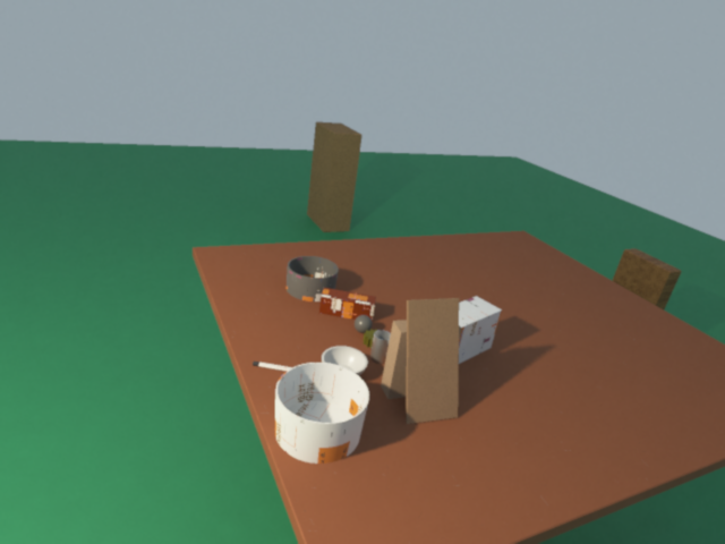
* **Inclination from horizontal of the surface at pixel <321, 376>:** 88 degrees
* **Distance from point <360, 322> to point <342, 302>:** 8.4 cm
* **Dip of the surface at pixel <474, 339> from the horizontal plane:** 90 degrees
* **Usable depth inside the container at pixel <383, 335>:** 6.0 cm
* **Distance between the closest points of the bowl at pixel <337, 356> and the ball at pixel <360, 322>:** 10.4 cm
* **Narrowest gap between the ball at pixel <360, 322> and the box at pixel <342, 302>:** 2.8 cm
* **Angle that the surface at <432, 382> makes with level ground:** 66 degrees
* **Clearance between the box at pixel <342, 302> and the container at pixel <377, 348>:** 12.9 cm
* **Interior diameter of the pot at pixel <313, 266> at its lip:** 12.5 cm
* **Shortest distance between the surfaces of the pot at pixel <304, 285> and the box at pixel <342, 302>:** 1.7 cm
